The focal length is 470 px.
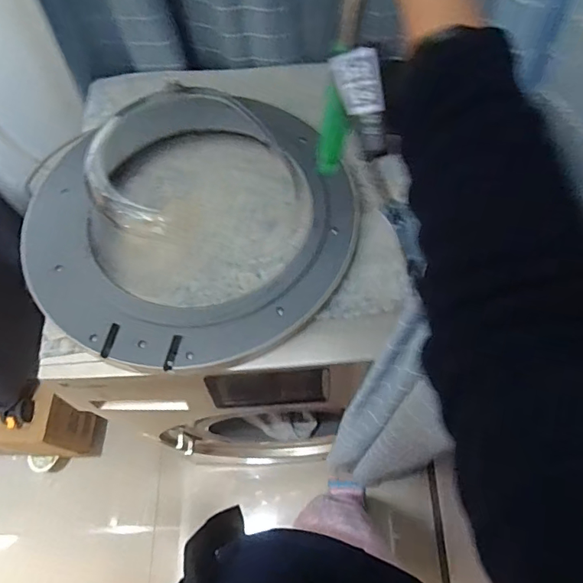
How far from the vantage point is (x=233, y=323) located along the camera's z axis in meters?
0.584

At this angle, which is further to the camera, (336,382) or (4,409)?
(4,409)

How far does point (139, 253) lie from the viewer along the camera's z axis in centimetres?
64.7

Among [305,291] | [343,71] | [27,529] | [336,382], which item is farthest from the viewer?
[27,529]

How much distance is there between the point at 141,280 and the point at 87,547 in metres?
1.113

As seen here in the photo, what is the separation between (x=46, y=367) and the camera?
0.601 m

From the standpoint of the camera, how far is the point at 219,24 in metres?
0.787

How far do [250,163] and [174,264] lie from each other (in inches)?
7.81

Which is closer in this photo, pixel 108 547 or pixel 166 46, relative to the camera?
pixel 166 46

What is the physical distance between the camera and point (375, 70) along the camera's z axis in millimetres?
291

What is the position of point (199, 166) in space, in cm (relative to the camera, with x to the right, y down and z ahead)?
(-14.2, -19.2, 71.6)

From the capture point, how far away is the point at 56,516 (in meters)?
1.348

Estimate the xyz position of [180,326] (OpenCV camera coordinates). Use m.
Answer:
(-0.140, 0.044, 0.586)

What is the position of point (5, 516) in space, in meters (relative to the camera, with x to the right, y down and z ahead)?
(-0.790, 0.621, 1.288)

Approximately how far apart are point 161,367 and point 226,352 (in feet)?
0.261

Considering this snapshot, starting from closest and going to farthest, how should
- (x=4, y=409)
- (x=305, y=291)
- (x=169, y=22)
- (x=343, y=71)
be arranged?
(x=343, y=71)
(x=305, y=291)
(x=169, y=22)
(x=4, y=409)

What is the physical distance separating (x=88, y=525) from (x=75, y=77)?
1.217 meters

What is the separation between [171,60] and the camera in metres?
0.835

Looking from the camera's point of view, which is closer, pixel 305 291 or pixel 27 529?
pixel 305 291

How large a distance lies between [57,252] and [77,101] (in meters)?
0.371

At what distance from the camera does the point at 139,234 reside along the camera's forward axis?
656 millimetres

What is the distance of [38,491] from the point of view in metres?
1.329

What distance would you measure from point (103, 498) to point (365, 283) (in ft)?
3.945
